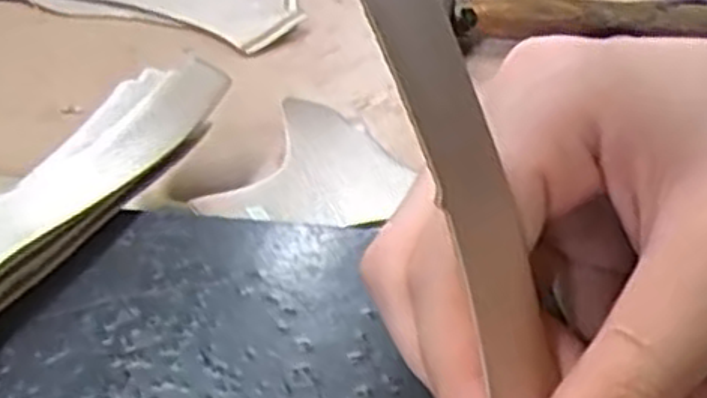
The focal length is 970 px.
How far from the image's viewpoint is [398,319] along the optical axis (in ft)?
0.62

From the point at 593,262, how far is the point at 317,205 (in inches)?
3.99

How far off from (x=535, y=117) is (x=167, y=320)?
93 mm

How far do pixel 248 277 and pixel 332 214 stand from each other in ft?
0.20

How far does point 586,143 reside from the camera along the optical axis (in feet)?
0.58

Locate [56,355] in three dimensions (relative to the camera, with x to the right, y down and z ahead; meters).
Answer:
(-0.063, 0.033, 0.205)

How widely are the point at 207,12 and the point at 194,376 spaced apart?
25.3 centimetres

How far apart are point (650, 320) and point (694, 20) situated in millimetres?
251

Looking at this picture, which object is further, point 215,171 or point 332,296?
point 215,171

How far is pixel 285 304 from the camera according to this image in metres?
0.22

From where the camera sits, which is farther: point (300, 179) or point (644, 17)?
point (644, 17)

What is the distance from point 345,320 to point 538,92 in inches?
2.75

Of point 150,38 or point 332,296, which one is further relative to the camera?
point 150,38

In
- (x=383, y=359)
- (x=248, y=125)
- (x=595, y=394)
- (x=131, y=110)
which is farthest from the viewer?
(x=248, y=125)

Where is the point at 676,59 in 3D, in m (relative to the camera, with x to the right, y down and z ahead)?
(0.060, -0.026, 0.183)

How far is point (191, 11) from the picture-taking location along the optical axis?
0.43 meters

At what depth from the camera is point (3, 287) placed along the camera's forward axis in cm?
20.9

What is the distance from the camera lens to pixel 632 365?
0.17 metres

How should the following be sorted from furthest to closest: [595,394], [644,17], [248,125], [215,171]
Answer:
[644,17], [248,125], [215,171], [595,394]

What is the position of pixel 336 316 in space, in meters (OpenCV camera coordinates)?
(-0.004, 0.026, 0.218)

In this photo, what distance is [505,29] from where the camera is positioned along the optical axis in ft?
1.26

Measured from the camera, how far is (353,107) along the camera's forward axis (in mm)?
361

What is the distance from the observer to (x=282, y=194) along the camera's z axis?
293mm
